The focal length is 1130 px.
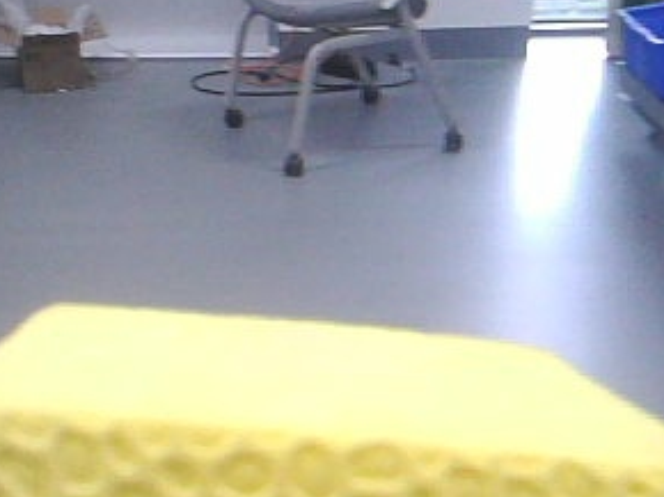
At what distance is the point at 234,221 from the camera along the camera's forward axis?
2.695 m

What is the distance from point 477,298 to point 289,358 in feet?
7.462

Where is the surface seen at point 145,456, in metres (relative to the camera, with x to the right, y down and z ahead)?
(-0.011, 0.013, 0.069)

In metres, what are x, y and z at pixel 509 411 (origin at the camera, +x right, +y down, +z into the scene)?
(0.012, 0.011, 0.080)

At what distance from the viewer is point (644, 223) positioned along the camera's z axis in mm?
2677

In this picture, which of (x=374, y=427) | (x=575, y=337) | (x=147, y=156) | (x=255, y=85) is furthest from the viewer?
(x=255, y=85)

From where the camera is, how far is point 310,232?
8.627 ft

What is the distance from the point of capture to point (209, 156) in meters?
3.082

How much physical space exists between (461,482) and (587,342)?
7.109 ft

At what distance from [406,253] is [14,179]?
108.5cm

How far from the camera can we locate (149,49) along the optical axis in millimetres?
3931

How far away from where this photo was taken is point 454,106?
11.327 feet

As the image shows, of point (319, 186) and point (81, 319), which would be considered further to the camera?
point (319, 186)

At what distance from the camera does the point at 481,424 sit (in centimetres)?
7.5

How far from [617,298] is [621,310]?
5.4cm

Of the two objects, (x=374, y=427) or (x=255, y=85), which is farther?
(x=255, y=85)

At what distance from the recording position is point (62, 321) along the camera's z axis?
9.4 centimetres

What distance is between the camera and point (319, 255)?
8.300ft

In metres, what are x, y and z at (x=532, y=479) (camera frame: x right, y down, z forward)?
(0.012, 0.014, 0.071)

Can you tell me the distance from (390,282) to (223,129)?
105.5 cm

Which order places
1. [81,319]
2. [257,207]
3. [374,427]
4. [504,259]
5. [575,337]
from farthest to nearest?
[257,207] → [504,259] → [575,337] → [81,319] → [374,427]

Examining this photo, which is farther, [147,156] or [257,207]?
[147,156]

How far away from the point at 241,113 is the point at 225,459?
3.291 m
